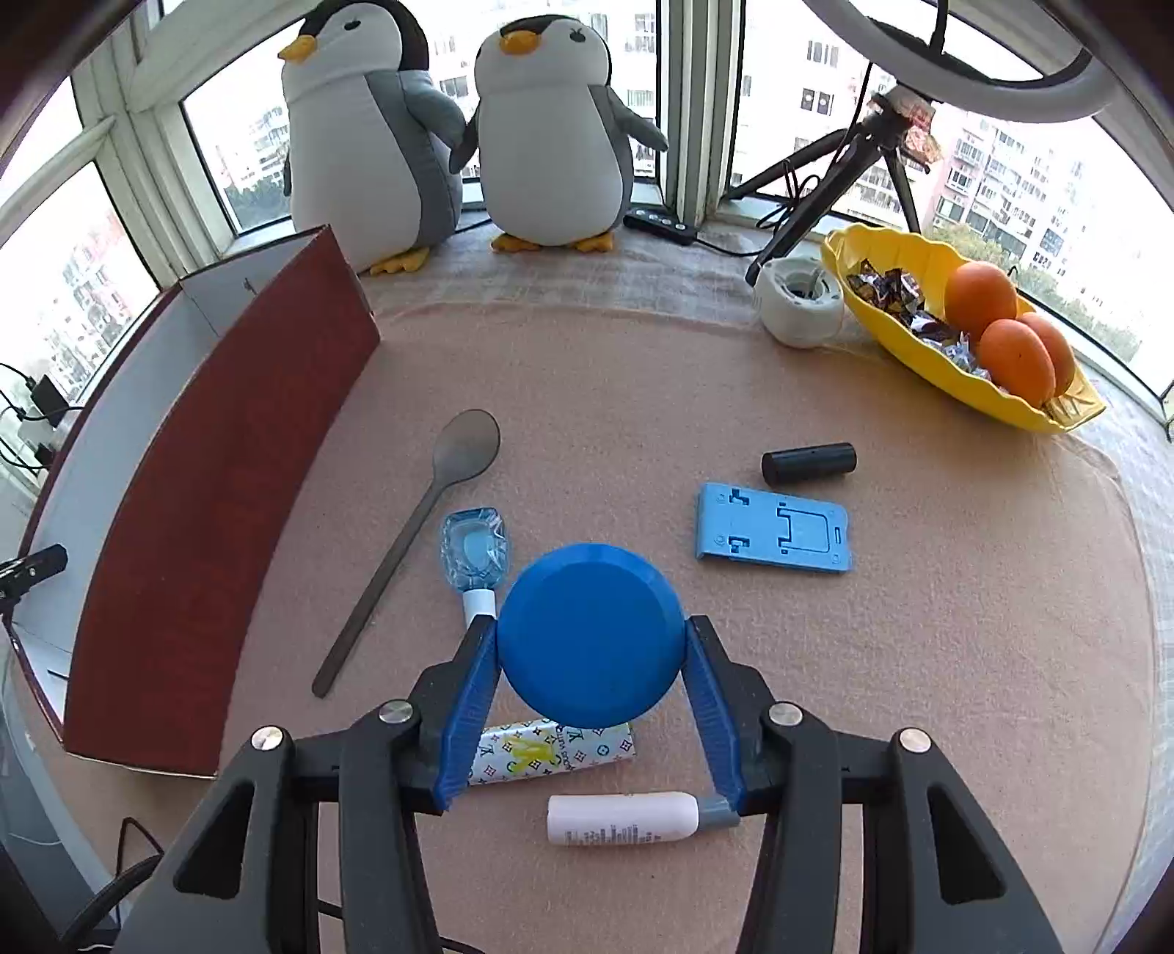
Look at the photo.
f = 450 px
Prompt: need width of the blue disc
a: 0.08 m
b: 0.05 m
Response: b

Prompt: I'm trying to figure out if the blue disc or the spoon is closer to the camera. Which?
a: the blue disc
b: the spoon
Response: a

